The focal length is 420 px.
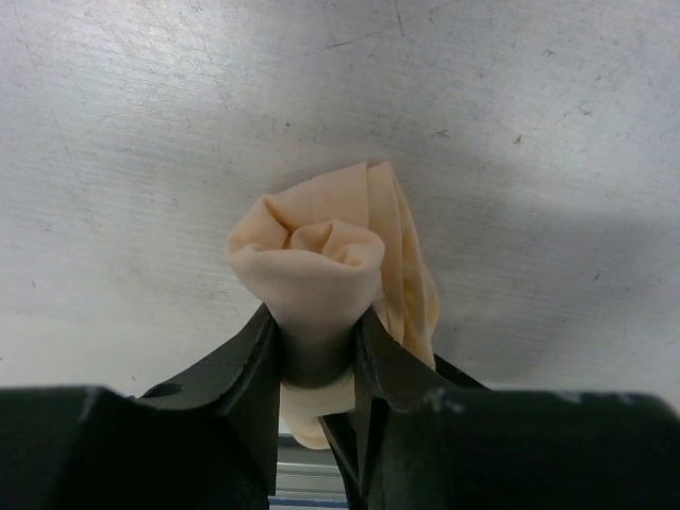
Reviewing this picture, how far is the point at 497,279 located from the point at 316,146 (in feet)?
0.299

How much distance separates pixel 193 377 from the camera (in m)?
0.081

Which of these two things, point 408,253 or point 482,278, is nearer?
point 408,253

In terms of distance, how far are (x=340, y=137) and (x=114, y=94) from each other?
64 millimetres

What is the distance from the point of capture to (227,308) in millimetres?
171

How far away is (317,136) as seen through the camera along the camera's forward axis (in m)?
0.125

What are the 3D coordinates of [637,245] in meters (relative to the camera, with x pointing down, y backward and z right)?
(-0.004, -0.158, 0.114)

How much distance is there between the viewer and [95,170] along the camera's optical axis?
0.422 feet

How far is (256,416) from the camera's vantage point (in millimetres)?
84

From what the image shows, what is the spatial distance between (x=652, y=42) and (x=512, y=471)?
131mm

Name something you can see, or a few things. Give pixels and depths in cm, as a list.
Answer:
- underwear (312, 248): 12.6 cm

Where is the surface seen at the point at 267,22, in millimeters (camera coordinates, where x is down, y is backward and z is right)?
(-58, -105, -18)

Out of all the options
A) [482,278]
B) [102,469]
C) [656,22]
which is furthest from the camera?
[482,278]

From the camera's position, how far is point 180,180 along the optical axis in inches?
5.21

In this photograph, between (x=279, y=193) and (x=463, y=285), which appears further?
(x=463, y=285)

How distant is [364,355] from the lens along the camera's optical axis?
0.096 metres

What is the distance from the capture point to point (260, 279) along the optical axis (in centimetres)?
11.8

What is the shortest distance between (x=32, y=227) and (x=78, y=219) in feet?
0.055
